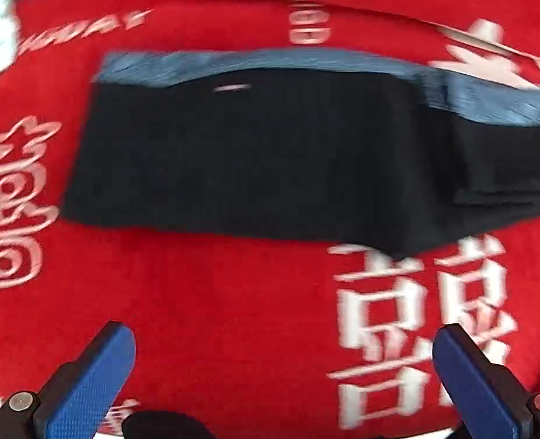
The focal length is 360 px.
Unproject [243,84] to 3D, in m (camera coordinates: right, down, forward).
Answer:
(-0.027, -0.130, 0.333)

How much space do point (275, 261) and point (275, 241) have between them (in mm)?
17

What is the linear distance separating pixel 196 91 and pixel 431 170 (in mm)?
237

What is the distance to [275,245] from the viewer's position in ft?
1.044

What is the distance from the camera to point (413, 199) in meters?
0.299

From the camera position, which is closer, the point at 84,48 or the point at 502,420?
the point at 502,420

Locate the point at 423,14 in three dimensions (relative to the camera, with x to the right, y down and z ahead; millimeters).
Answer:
(192, -260, 373)

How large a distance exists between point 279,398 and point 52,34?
1.563ft

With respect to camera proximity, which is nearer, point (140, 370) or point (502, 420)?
point (502, 420)

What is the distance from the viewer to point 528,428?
0.055m

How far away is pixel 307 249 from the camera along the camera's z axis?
31.8 centimetres

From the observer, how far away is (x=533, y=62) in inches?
16.74

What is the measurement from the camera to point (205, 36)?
36.7 centimetres

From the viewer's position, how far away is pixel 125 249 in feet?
1.018

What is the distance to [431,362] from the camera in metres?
0.312

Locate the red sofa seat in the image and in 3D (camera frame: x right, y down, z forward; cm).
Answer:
(222, 313), at (-4.2, 8.2, 30.9)

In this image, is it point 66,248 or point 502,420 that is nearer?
point 502,420

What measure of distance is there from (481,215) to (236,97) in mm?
263
